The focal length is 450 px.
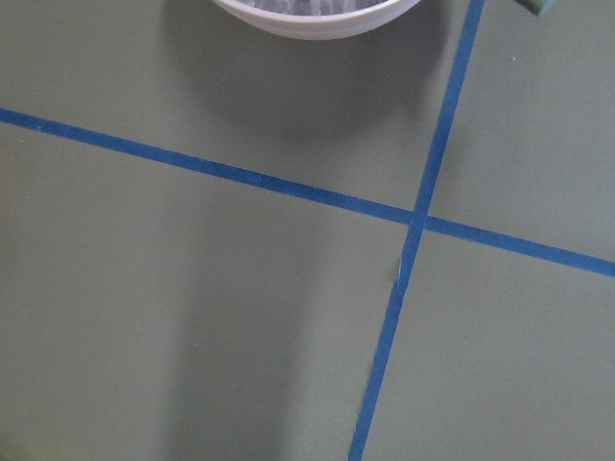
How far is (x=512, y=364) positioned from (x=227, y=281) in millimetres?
220

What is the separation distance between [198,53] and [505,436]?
36.6cm

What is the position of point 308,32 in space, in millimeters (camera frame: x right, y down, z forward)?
(1, -113, 256)

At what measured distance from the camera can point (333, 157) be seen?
13.22 inches

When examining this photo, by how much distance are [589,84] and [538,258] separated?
13.1 cm

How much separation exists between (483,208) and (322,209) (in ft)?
0.39

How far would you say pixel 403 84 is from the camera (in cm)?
33.1

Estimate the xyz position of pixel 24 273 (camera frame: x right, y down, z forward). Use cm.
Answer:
(-22.2, 3.4, 35.3)

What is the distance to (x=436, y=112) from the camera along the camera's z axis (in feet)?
1.08

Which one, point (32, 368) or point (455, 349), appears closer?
point (455, 349)

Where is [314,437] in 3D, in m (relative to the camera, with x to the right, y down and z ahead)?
(0.005, 0.156, 0.342)

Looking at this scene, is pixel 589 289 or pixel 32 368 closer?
pixel 589 289

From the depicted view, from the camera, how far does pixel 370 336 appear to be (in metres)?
0.34

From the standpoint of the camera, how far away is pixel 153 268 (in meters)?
0.35

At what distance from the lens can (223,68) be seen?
34.0 cm

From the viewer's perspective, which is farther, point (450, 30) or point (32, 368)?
point (32, 368)

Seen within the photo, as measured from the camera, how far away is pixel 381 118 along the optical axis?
33.3 centimetres

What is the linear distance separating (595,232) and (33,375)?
439mm

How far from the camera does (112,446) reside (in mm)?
352

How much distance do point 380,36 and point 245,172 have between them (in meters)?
0.14

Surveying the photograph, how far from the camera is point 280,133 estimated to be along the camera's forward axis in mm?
338
